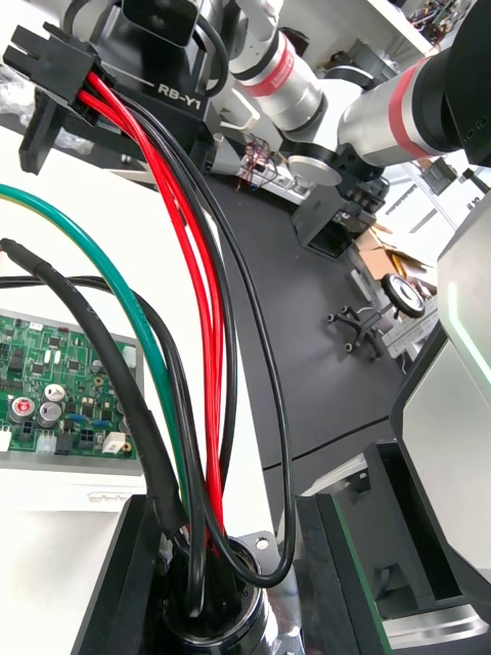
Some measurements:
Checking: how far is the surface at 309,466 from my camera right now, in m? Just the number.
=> 1.845
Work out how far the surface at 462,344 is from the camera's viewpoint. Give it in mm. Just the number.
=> 241
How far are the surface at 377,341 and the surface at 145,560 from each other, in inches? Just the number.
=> 121.4
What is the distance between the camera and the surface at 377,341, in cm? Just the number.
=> 298.4
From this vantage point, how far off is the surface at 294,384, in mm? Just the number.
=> 2085
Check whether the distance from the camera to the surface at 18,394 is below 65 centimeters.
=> Yes.
